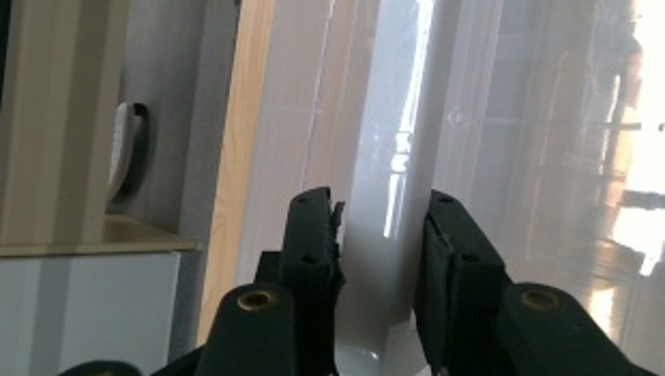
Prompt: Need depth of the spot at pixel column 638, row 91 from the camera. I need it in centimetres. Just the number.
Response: 25.2

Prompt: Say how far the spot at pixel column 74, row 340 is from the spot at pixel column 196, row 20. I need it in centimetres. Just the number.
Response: 112.8

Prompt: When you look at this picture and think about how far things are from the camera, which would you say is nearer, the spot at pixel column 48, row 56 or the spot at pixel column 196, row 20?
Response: spot at pixel column 48, row 56

